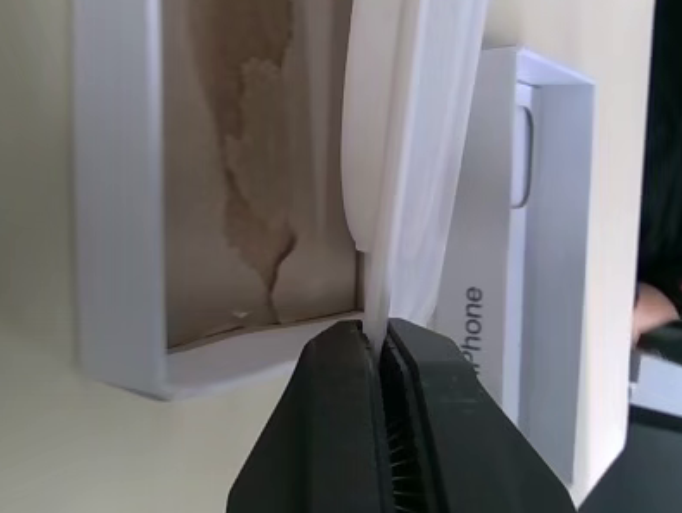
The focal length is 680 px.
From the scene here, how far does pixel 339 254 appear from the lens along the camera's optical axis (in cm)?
17.2

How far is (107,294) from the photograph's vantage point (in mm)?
118

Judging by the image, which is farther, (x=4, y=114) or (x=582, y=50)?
(x=582, y=50)

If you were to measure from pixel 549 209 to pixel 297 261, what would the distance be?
0.186m

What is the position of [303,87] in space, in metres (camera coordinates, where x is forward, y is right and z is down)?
(0.157, -0.009, -0.039)

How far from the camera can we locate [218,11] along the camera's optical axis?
0.442 feet

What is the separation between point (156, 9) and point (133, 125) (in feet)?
0.066

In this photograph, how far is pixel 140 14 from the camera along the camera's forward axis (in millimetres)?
115

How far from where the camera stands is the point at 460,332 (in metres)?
0.235

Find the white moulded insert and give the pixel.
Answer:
(422,87)

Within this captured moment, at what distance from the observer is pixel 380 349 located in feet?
0.286

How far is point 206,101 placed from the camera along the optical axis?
0.133 m

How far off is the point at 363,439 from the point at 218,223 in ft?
0.263

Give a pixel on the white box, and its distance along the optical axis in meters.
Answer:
[121, 140], 0.117 meters

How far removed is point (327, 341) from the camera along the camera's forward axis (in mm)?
84

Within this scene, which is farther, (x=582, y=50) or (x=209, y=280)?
(x=582, y=50)

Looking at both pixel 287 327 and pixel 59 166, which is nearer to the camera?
pixel 59 166

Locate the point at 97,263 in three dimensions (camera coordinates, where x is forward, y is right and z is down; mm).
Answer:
(117, -43, 1)

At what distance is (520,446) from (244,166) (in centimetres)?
9.2
